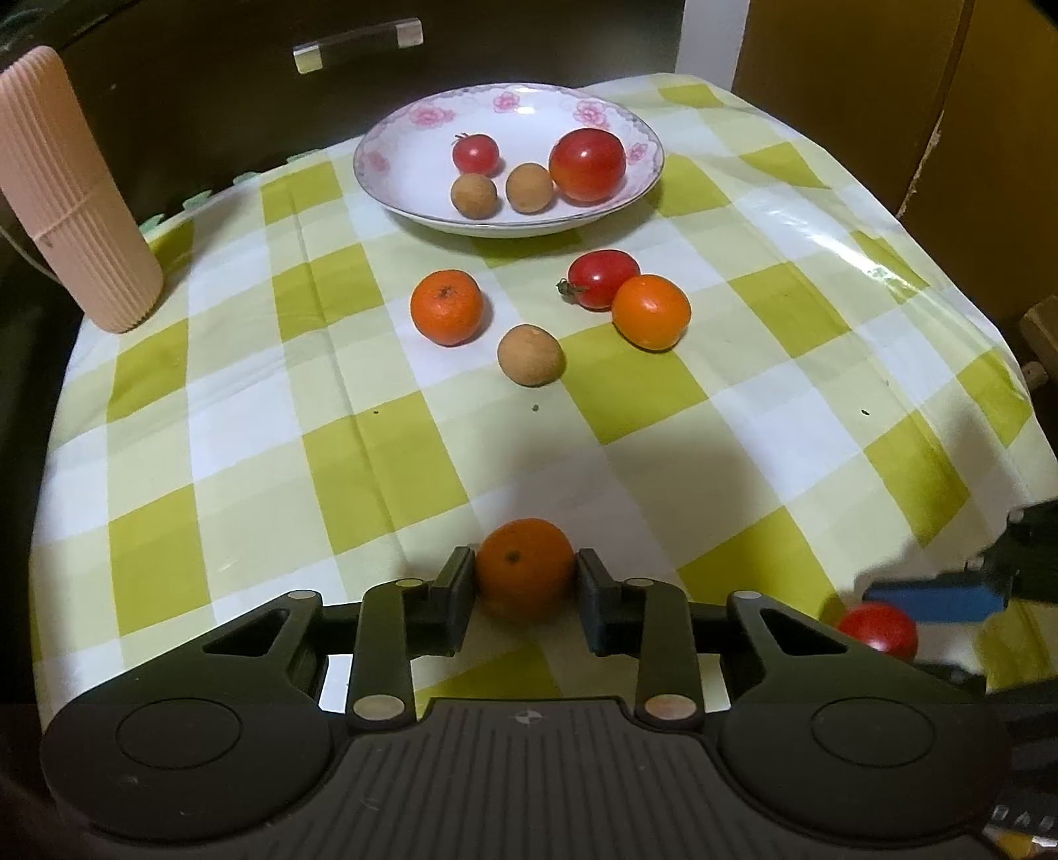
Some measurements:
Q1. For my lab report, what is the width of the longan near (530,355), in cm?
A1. ~2.8 centimetres.

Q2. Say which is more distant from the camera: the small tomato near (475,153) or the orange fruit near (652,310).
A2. The small tomato.

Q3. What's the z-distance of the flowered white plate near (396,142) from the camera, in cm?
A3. ~27.5 centimetres.

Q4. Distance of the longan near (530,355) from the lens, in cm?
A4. ~19.9 centimetres.

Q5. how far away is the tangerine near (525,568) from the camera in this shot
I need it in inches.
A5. ~5.5 inches.

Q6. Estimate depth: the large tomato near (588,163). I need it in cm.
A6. ~23.0 centimetres.

